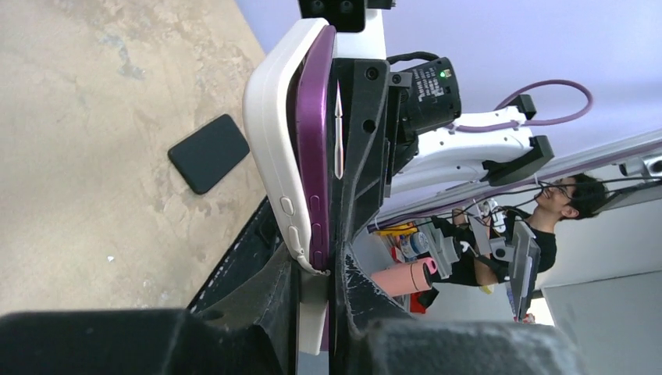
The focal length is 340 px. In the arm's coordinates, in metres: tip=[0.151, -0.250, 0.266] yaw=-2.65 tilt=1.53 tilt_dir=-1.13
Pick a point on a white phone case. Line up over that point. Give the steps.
White phone case: pixel (269, 133)
Spot straight below the gripper: (41, 335)
Gap right in the image ≈ -0.067 m, ignoring height (the point only appears right of the landing spot because of the viewpoint)
Gap up in the image ≈ -0.009 m, ignoring height (the point only appears above the landing spot because of the viewpoint)
Image right, in the arm's axes = (cos(yaw), sin(yaw)) = (cos(-2.65), sin(-2.65)) = (-0.882, -0.472)
Image up, in the arm's axes = (-sin(yaw), cos(yaw)) = (0.472, -0.882)
Move = gap right × image right + gap up × image up = -0.067 × (-0.882, -0.472) + (-0.009) × (0.472, -0.882) = (0.055, 0.040) m
Goal = tip + move = (0.151, -0.250) + (0.055, 0.040) = (0.206, -0.210) m
Length of the move = √(0.055² + 0.040²) = 0.068 m
Lined up before the move (within 0.02 m)? 0.068 ≥ 0.02, so no
